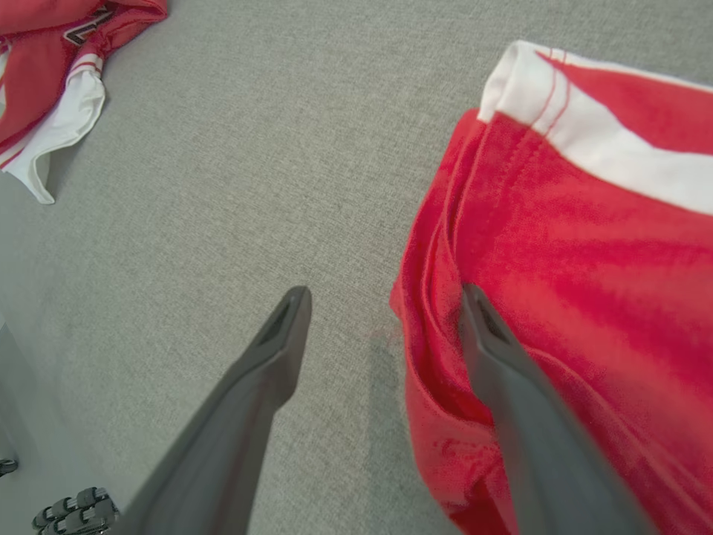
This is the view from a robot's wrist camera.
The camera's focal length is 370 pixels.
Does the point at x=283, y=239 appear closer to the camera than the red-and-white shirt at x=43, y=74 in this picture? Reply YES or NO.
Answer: YES
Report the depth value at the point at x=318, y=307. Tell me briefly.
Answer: Its depth is about 15.9 cm.
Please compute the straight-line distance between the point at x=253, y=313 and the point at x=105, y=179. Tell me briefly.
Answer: Estimated: 18.4 cm.
